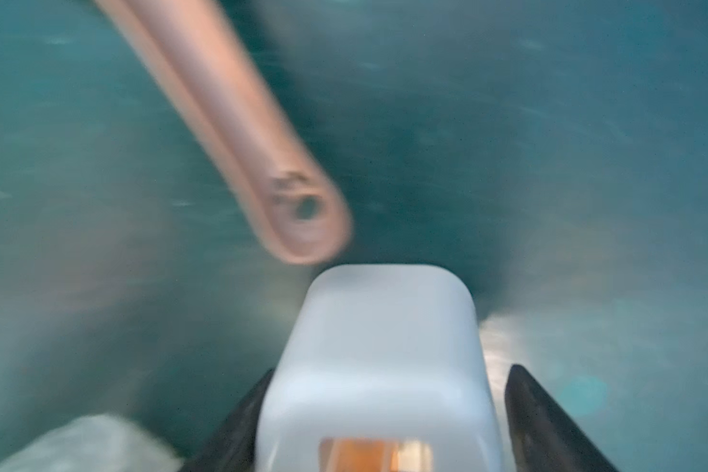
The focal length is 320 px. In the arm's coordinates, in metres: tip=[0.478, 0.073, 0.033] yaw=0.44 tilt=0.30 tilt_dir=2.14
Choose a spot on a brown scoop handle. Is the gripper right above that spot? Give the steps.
Brown scoop handle: at (226, 111)
Spot straight below the gripper: (389, 360)
Offset right in the picture ~ -0.043 m
Offset up in the picture ~ 0.076 m
Picture right, in the arm's axes = (cos(yaw), sin(yaw)) = (cos(0.44), sin(0.44)) = (0.905, 0.426)
Picture up, in the arm's axes = (-sin(yaw), cos(yaw)) = (-0.426, 0.905)
Move = offset right * picture right + offset up * picture up = -0.043 * (0.905, 0.426) + 0.076 * (-0.426, 0.905) = (-0.071, 0.050) m
Target = tip + move = (0.478, 0.073) + (-0.071, 0.050) = (0.407, 0.123) m
Distance to move = sqrt((-0.071)**2 + 0.050**2) = 0.087 m
Lined up (within 0.02 m)? 0.087 >= 0.02, so no
